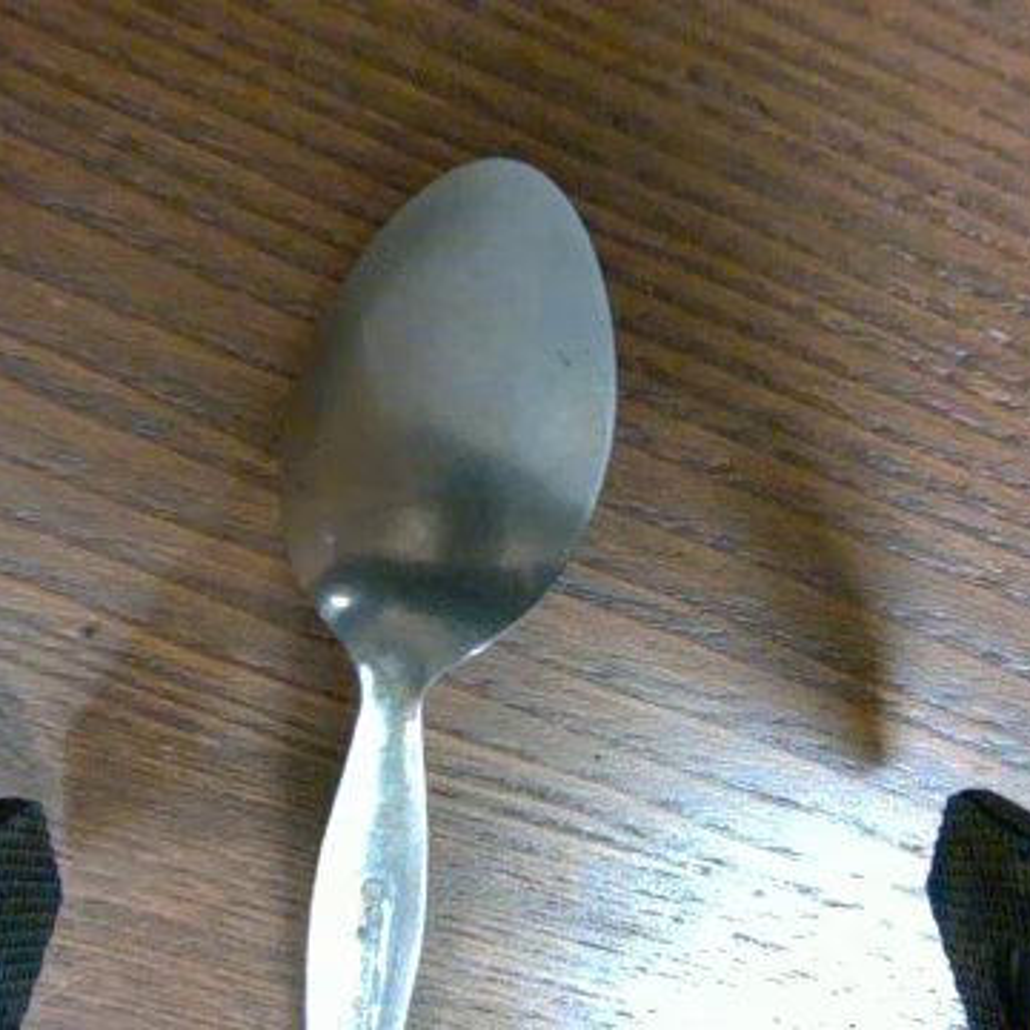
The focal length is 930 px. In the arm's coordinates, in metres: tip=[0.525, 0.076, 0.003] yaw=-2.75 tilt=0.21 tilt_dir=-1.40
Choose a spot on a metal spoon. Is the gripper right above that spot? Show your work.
Metal spoon: pixel (450, 427)
Going straight down, the gripper lands at: (488, 806)
Offset right in the picture ≈ -0.004 m
Offset up in the picture ≈ 0.045 m
Picture right, in the arm's axes = (cos(yaw), sin(yaw)) = (cos(-2.75), sin(-2.75)) = (-0.924, -0.382)
Picture up, in the arm's axes = (-sin(yaw), cos(yaw)) = (0.382, -0.924)
Move = offset right × picture right + offset up × picture up = -0.004 × (-0.924, -0.382) + 0.045 × (0.382, -0.924) = (0.021, -0.040) m
New position = tip + move = (0.525, 0.076) + (0.021, -0.040) = (0.546, 0.036) m
Length of the move = √(0.021² + (-0.040)²) = 0.045 m
Lined up (within 0.02 m)? 0.045 ≥ 0.02, so no
